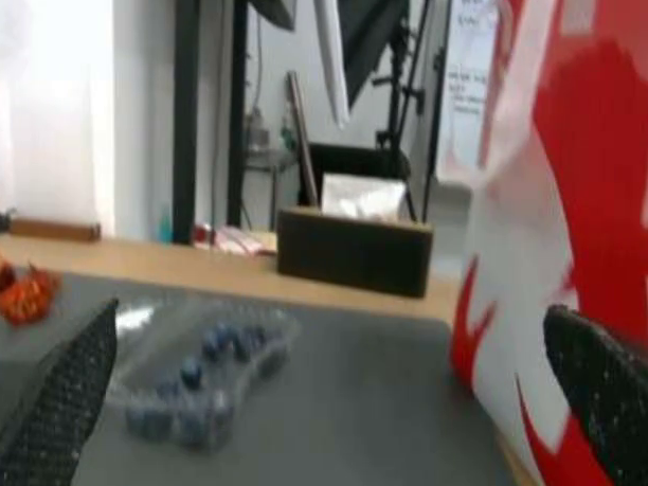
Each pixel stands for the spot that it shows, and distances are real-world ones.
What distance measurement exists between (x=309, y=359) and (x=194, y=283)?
0.259 meters

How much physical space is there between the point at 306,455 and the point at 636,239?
220mm

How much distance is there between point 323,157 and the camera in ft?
9.138

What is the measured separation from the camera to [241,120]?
1.485m

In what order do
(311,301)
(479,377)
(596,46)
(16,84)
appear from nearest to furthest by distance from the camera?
(596,46)
(479,377)
(311,301)
(16,84)

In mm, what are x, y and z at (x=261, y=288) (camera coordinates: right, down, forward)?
(-88, 49, 712)

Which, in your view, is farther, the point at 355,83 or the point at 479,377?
the point at 355,83

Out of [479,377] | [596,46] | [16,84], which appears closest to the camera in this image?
[596,46]

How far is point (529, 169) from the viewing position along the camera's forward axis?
34.5cm

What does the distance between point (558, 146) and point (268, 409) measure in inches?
9.85

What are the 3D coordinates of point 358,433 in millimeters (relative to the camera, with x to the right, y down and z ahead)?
(26, 110, 389)

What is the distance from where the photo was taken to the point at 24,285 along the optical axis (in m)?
0.540

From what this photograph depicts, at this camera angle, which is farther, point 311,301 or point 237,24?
point 237,24

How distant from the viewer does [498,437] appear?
406 millimetres

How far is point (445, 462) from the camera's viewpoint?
14.40 inches

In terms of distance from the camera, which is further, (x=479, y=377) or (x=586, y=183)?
(x=479, y=377)

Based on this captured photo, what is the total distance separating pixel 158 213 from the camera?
3.585 feet

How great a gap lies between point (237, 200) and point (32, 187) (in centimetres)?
73.4

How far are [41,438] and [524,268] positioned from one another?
0.325 m

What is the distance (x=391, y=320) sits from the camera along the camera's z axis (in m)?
0.644

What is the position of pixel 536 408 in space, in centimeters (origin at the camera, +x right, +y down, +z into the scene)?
(13.5, 8.0, 33.3)

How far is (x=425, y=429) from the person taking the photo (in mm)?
408

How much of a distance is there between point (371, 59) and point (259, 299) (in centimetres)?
89.5
